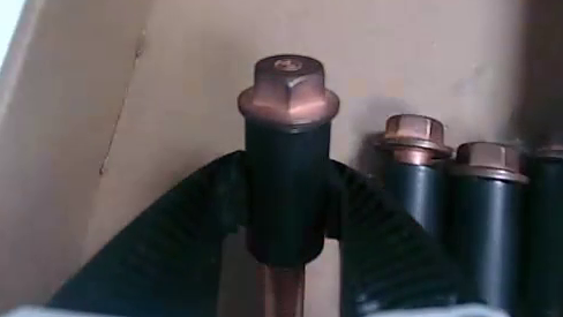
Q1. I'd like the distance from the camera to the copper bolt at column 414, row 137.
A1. 139 mm

